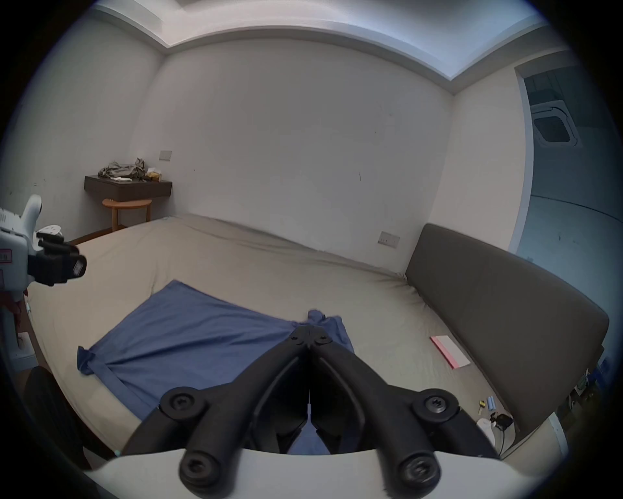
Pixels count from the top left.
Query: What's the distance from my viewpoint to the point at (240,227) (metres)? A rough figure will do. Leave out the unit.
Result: 1.37
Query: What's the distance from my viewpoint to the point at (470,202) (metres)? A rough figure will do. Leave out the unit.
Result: 0.89
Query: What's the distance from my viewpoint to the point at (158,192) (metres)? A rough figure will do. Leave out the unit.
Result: 1.20
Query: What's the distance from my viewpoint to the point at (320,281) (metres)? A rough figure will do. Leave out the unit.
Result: 0.95
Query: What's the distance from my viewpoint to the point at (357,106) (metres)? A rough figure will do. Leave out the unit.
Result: 1.12
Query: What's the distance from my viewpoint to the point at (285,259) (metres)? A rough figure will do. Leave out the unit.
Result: 1.10
